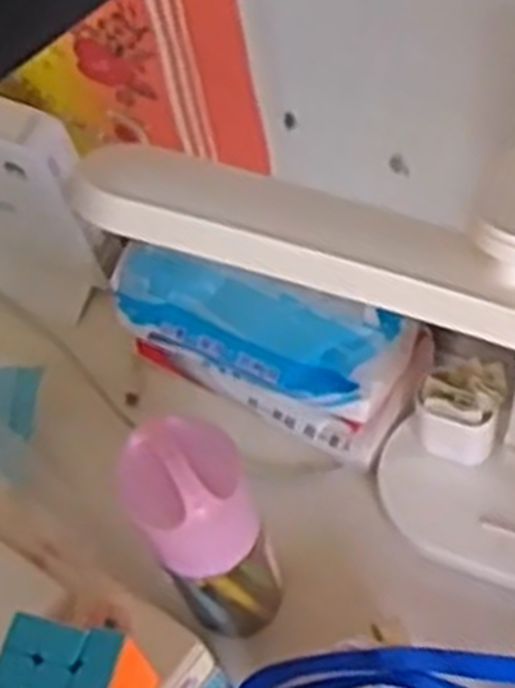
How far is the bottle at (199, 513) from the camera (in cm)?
61.4
